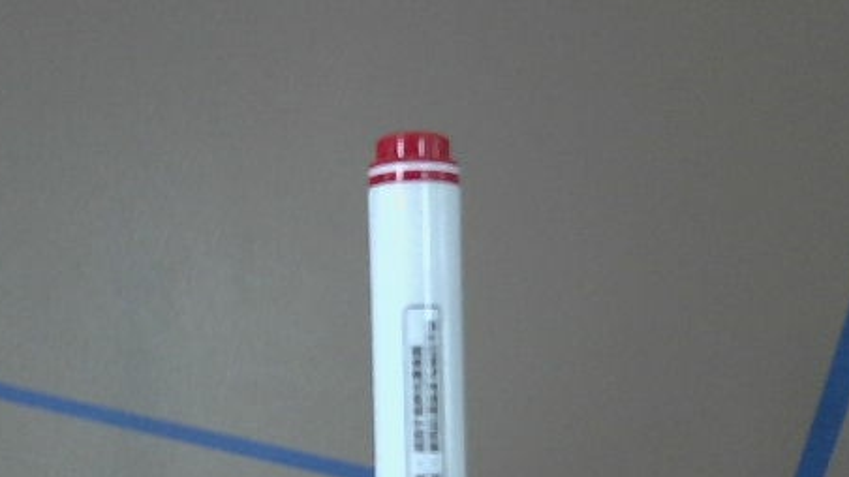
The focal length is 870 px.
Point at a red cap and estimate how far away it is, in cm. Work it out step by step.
Pixel: (406, 145)
Opposite edges: (378, 148), (449, 146)
Apparent size = sqrt((449 - 378)**2 + (148 - 146)**2) = 71 px
Real size ~ 1.1 cm
Distance from the camera = focal length * real size / apparent size = 870 * 1.1 / 71 = 13.5 cm
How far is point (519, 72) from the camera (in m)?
0.307
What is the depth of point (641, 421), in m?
0.346
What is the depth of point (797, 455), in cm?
33.3
